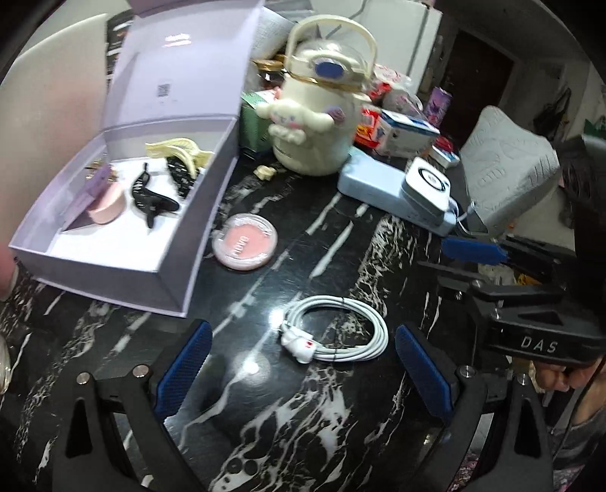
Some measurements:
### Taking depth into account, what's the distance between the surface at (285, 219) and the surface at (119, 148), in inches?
11.3 inches

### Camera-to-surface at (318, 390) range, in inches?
5.4 inches

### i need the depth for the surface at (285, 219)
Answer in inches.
8.9 inches

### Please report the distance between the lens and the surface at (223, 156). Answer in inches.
8.4 inches

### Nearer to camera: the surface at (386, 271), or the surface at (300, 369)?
The surface at (300, 369)

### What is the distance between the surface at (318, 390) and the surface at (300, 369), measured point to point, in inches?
0.8 inches

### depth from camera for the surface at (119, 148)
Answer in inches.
9.5 inches

